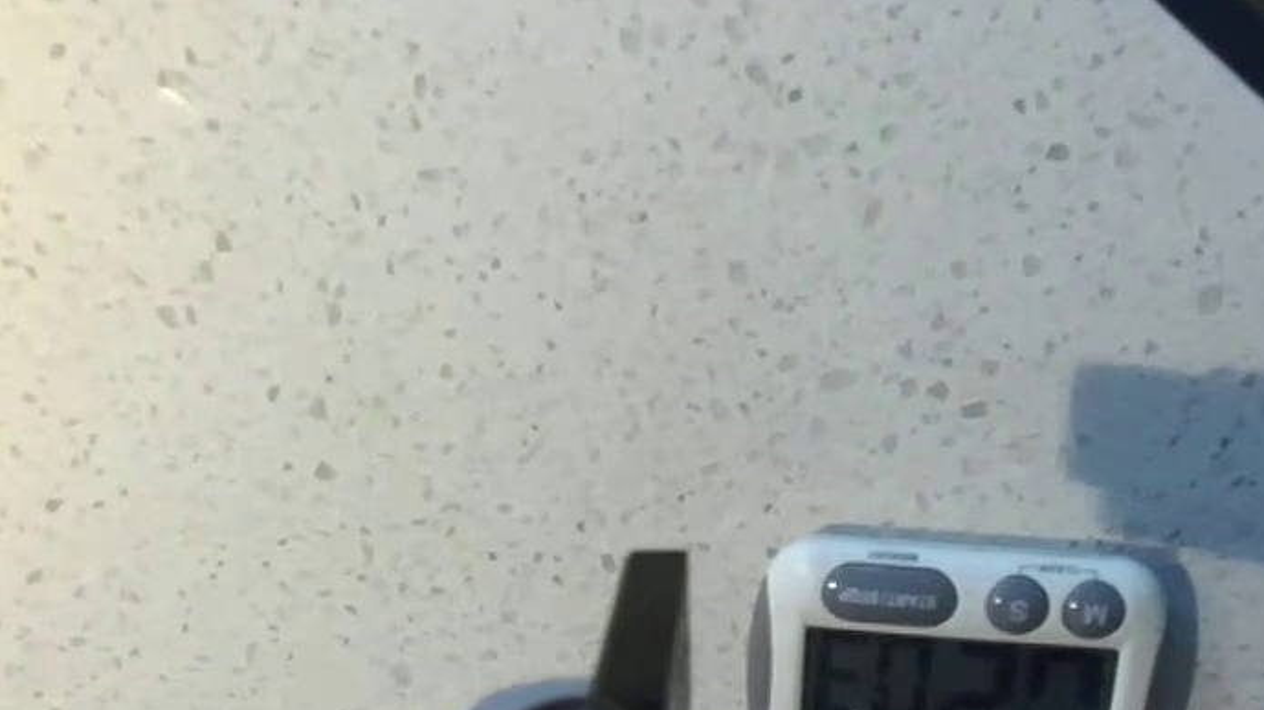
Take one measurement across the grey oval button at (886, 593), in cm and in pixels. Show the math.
Actual span: about 2.7 cm
Edge pixels: (823, 588), (958, 600)
Span in pixels = sqrt((958 - 823)^2 + (600 - 588)^2) = 136 px
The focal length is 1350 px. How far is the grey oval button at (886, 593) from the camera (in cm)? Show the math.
Depth = focal length * actual span / span in pixels = 1350 * 2.7 / 136 = 26.8 cm
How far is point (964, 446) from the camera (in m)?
0.274
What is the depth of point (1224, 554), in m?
0.279
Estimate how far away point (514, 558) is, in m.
0.291
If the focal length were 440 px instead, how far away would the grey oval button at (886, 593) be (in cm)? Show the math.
Depth = focal length * actual span / span in pixels = 440 * 2.7 / 136 = 8.7 cm
